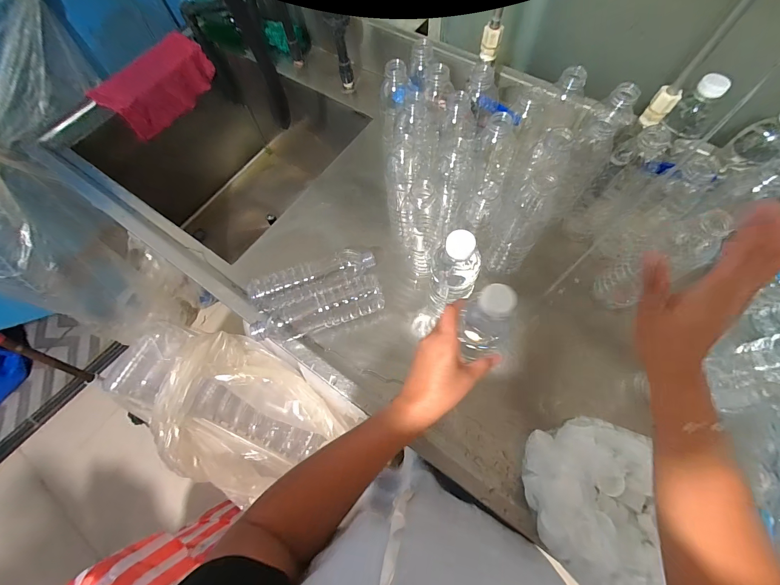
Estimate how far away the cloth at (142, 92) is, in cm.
81.9
